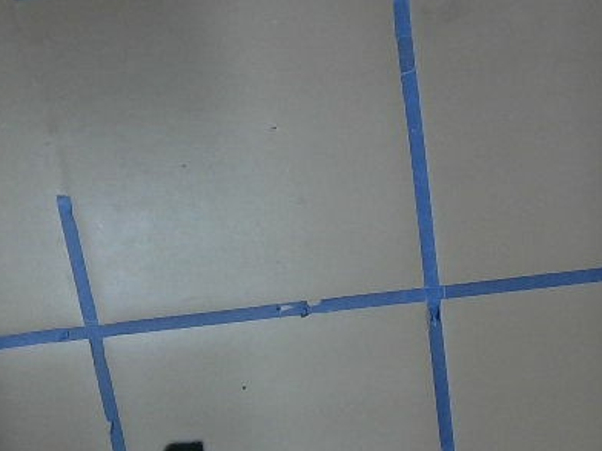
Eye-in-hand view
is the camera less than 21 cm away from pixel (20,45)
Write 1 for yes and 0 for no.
0
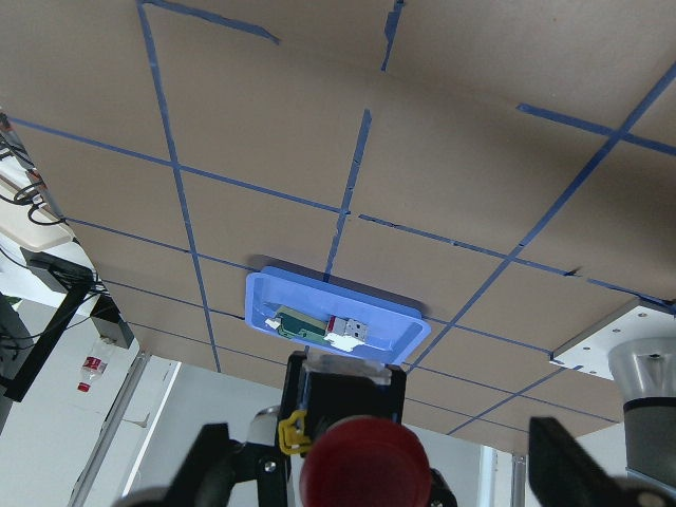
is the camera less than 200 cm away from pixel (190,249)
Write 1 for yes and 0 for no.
1
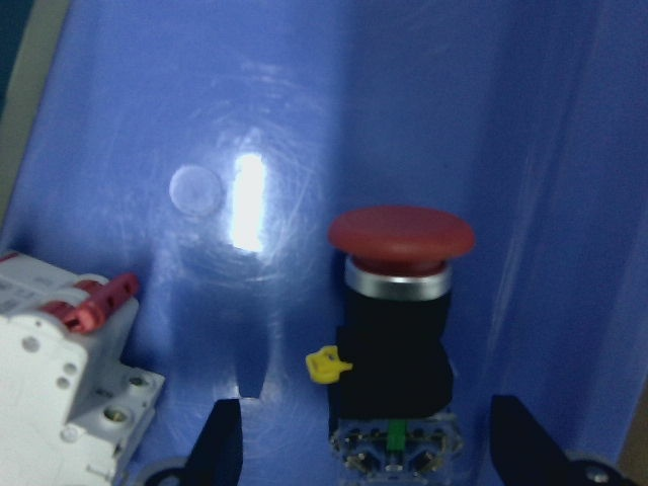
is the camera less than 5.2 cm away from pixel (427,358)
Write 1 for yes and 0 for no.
0
